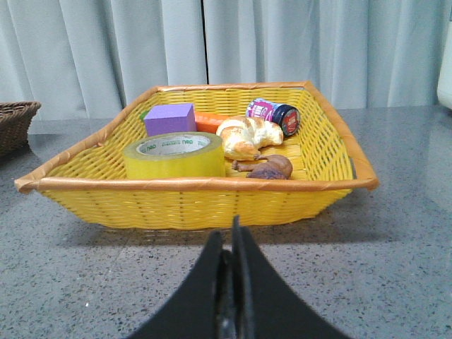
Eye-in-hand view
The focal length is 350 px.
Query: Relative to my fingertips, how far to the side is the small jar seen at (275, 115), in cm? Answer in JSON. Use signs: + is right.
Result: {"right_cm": 7.0}
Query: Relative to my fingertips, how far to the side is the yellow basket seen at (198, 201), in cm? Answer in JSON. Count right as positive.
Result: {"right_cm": -2.5}
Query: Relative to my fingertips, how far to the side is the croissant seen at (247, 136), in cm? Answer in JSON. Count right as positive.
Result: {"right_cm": 2.6}
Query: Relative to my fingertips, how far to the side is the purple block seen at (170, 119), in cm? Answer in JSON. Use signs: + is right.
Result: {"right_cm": -7.8}
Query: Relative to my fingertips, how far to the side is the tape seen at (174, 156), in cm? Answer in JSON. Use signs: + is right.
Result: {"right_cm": -5.3}
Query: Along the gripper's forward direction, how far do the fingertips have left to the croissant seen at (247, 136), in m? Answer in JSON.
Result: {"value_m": 0.346}
